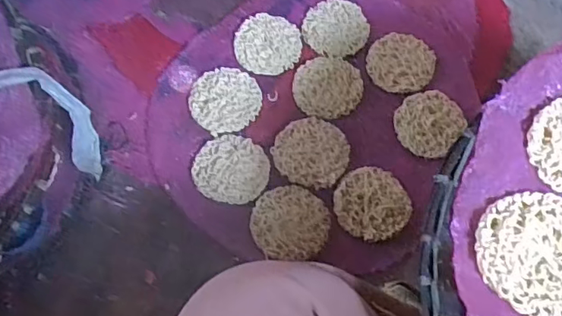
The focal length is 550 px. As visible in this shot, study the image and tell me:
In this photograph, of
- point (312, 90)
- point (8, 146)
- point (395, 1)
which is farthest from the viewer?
point (395, 1)

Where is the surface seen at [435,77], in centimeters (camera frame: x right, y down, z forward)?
(17.2, -8.9, 61.2)

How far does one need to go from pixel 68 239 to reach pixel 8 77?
169 millimetres

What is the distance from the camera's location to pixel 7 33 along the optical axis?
470 millimetres

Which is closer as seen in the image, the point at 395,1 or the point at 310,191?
the point at 310,191

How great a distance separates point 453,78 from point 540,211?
30.4 centimetres

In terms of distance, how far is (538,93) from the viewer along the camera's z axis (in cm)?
37.5

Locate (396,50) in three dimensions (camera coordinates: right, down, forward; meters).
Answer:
(0.130, -0.121, 0.619)

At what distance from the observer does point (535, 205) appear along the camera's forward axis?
13.41 inches

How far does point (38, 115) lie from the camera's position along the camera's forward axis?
17.79 inches

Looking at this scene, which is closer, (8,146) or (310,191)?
(8,146)

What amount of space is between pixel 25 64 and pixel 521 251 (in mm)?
403

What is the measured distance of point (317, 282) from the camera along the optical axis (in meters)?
0.35

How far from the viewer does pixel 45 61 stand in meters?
0.49

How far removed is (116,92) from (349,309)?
354mm

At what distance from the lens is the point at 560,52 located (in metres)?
0.39

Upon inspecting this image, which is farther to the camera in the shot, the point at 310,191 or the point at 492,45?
the point at 492,45

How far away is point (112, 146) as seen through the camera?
567mm

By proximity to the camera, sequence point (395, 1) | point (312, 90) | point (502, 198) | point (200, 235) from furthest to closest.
point (395, 1) → point (312, 90) → point (200, 235) → point (502, 198)

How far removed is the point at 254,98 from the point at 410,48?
7.36 inches

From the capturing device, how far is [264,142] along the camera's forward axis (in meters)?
0.57

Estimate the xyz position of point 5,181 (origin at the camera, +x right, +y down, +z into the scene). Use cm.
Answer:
(-21.6, 1.9, 43.1)

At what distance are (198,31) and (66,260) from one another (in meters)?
0.28
